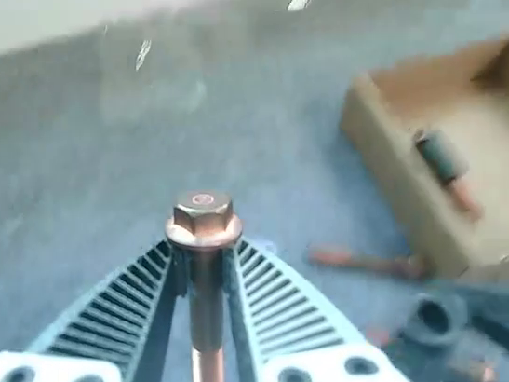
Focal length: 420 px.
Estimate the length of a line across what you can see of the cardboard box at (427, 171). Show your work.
Actual span ≈ 15.4 cm
Endpoints: (427, 57), (427, 260)
Span in the image = 260 - 57 = 203 px
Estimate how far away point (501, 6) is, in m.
0.41
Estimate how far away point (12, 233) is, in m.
0.33
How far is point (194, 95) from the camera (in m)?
0.39
